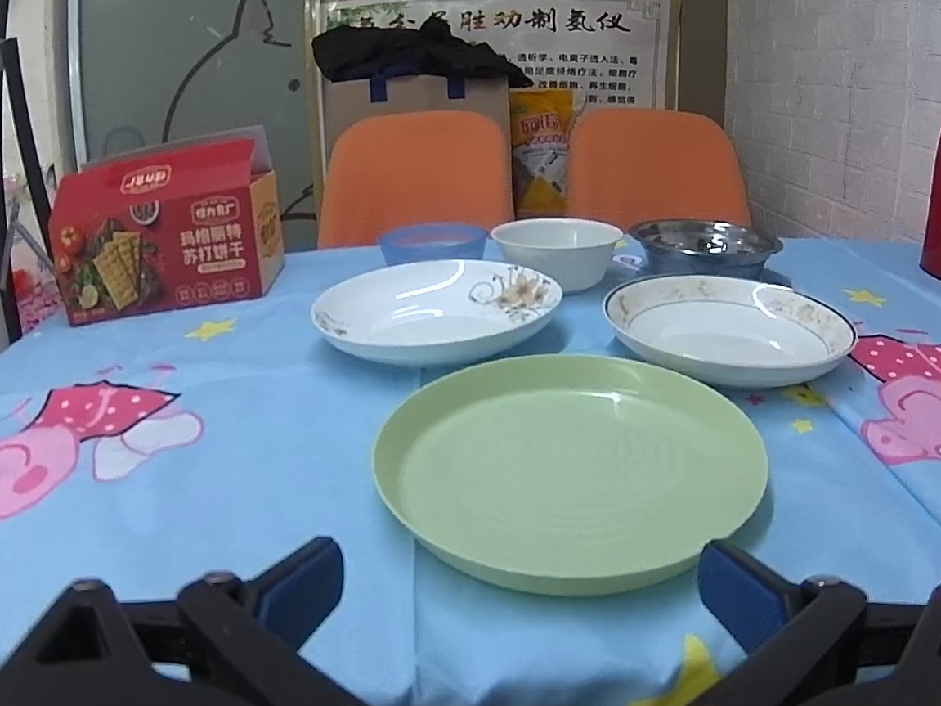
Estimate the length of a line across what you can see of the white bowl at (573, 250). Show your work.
Physical size ≈ 9.0 cm
Edge pixels: (502, 251), (610, 258)
Apparent size = sqrt((610 - 502)^2 + (258 - 251)^2) = 108 px
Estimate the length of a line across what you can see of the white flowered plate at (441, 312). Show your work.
Physical size ≈ 17.2 cm
Edge pixels: (312, 317), (556, 308)
Apparent size = sqrt((556 - 312)^2 + (317 - 308)^2) = 244 px
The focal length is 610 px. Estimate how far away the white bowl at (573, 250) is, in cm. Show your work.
Distance = focal length * physical size / apparent size = 610 * 9.0 / 108 = 50.8 cm
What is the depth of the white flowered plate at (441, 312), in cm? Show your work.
Distance = focal length * physical size / apparent size = 610 * 17.2 / 244 = 43.0 cm
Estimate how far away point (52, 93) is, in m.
1.23
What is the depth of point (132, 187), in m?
0.46
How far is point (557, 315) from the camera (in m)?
0.47
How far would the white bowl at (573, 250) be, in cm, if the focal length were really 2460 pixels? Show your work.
Distance = focal length * physical size / apparent size = 2460 * 9.0 / 108 = 205.0 cm
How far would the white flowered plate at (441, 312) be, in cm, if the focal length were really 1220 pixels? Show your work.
Distance = focal length * physical size / apparent size = 1220 * 17.2 / 244 = 86.0 cm
